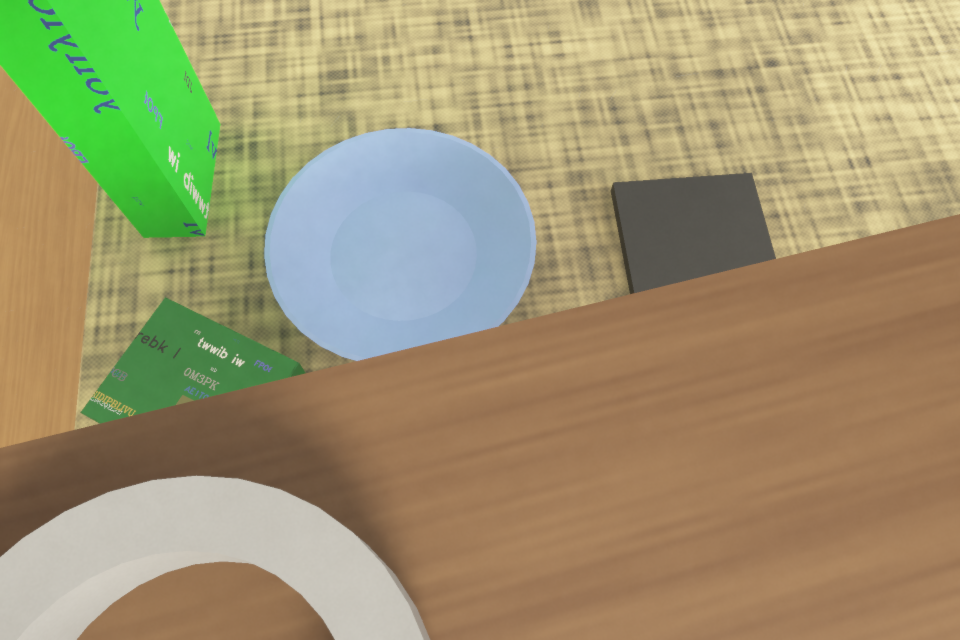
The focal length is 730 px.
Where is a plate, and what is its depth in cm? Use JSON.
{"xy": [399, 243], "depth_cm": 44.0}
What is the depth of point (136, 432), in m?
0.185
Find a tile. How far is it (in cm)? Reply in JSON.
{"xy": [689, 228], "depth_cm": 44.0}
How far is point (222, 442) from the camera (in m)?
0.185
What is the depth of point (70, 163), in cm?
132.7
